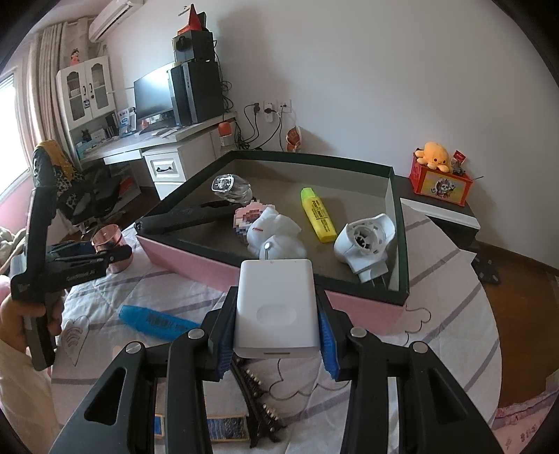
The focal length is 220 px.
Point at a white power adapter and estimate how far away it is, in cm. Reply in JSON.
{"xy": [276, 307], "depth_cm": 9.4}
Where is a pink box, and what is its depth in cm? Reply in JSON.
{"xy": [365, 309], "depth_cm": 14.0}
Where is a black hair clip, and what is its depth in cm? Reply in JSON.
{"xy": [257, 395], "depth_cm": 12.3}
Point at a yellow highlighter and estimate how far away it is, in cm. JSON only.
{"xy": [317, 215], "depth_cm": 25.9}
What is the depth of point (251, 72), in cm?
97.4
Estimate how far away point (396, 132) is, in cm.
91.7
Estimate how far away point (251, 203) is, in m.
0.265
